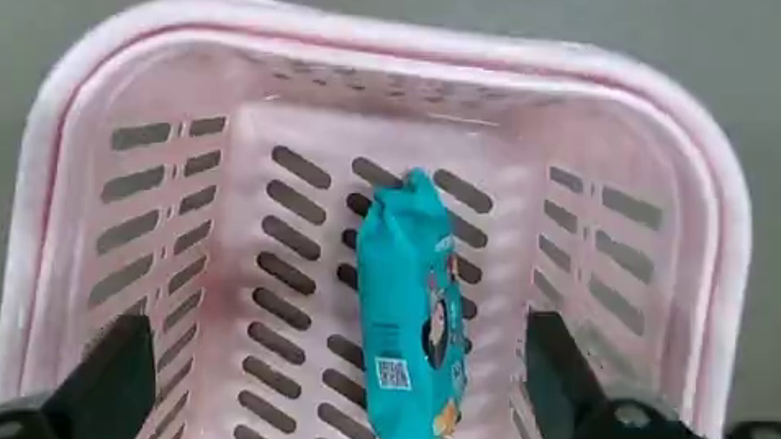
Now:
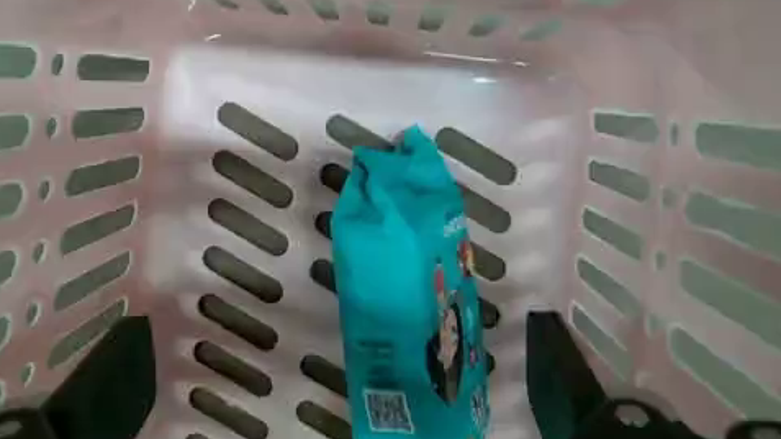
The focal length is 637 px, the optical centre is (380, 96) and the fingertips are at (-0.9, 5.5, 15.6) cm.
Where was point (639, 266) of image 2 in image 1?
[568, 277]
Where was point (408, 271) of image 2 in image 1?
[410, 275]
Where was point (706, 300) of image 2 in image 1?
[602, 302]
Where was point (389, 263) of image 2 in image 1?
[396, 269]
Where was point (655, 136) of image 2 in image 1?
[582, 190]
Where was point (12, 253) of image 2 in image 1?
[151, 254]
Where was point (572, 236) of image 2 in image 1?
[531, 254]
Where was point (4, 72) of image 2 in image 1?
[156, 140]
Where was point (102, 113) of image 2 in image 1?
[199, 158]
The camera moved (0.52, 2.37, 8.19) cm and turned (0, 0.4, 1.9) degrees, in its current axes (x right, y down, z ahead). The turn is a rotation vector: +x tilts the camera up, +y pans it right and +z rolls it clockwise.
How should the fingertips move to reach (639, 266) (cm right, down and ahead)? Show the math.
Match in image 1: (568, 277)
Lens distortion: small
Without the rotation = (568, 277) rotated by (0, -0.4, -1.9) degrees = (569, 270)
Disparity in x = 569 - 639 = -70 px
Pixels from centre = 569 - 380 = 189 px
Depth = (focal length * move right - pixels from centre * move ahead) / disparity = (637 * 0.52 - 189 * 8.19) / (-70) = (331.24 - 1547.91) / (-70) = -1216.67 / (-70) = 17.4 cm
Right of the camera = (x - centre x) * depth / focal length = (639 - 380) * 17.4 / 637 = 7.1 cm
Down from the camera = (y - centre y) * depth / focal length = (266 - 96) * 17.4 / 637 = 4.6 cm
From the fingertips = (right, down, depth) - fingertips = (7.1, 4.6, 17.4) - (-0.9, 5.5, 15.6) = (8.0, -0.9, 1.8) cm
Between the fingers? no
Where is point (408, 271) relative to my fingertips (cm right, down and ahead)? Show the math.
Match in image 1: (410, 275)
Lens distortion: small
Without the rotation = (410, 275) rotated by (0, -0.4, -1.9) degrees = (411, 274)
Disparity in x = 411 - 408 = 3 px, too small to triangulate
Estimated depth ≈ 19.1 cm
Right of the camera = (x - centre x) * depth / focal length = (408 - 380) * 19.1 / 637 = 0.8 cm
Down from the camera = (y - centre y) * depth / focal length = (271 - 96) * 19.1 / 637 = 5.2 cm
From the fingertips = (right, down, depth) - fingertips = (0.8, 5.2, 19.1) - (-0.9, 5.5, 15.6) = (1.7, -0.3, 3.5) cm
Between the fingers? no
